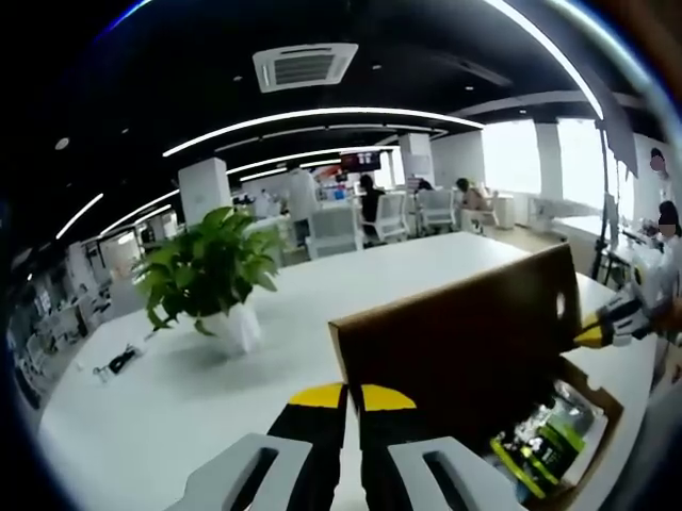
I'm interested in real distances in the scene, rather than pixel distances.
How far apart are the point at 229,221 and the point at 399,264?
0.623m

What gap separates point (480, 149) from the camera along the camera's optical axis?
394.9 centimetres

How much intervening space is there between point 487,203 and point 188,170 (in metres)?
6.266

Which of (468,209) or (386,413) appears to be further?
(468,209)

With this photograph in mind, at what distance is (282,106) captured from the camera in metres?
2.884

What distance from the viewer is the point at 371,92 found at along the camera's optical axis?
2.876 m

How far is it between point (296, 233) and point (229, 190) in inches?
165.07

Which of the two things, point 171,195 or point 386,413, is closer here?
point 386,413

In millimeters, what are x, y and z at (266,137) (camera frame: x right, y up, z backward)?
(-1898, 3136, -3992)

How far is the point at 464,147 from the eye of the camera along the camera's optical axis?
14.206 ft

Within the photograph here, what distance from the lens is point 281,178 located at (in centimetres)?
598.6

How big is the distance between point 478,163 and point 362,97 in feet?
9.877

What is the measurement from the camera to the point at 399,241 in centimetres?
273.9

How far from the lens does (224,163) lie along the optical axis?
4670 mm

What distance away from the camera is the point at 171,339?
533 millimetres

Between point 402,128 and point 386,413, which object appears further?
point 402,128

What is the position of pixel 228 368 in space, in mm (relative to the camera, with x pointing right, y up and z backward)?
(-277, -198, -419)

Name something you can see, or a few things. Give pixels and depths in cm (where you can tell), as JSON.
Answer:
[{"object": "white table", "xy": [160, 415]}, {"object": "white pot", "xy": [237, 330], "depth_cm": 44.1}]
